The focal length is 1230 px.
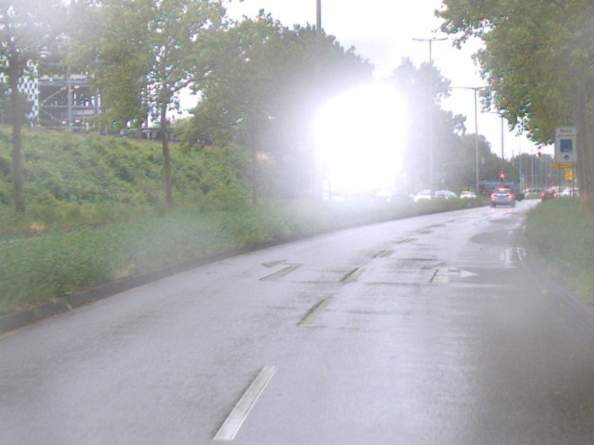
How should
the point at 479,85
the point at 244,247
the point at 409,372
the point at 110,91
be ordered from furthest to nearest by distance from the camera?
the point at 110,91 > the point at 244,247 > the point at 479,85 > the point at 409,372

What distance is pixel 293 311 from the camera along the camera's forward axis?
572 inches

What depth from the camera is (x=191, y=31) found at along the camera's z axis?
5312 centimetres

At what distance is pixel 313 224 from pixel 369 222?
34.8 feet

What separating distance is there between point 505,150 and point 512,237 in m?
1.14

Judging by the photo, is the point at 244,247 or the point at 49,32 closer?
the point at 244,247

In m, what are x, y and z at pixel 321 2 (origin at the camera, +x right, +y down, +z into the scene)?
(0.83, -7.17, 41.88)

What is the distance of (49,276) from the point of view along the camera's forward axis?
48.1ft

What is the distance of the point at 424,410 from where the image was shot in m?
8.24

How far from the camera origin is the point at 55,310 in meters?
14.2

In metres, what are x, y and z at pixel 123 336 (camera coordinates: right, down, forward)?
(-1.68, 1.05, 12.15)

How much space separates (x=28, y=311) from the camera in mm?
13258

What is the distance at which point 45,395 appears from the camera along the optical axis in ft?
28.6

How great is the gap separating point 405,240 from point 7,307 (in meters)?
6.10

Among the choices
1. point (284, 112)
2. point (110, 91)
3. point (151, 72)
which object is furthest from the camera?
point (284, 112)

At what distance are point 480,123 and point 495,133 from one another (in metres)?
0.26

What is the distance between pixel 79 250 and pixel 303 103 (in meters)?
57.7

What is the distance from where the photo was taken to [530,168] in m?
16.6

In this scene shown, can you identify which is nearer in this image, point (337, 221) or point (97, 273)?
point (97, 273)

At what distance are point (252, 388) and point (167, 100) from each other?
4700 centimetres

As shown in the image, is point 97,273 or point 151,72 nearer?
point 97,273

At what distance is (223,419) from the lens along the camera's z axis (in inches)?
311

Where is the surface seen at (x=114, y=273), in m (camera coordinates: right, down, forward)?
(-2.46, 0.66, 16.96)
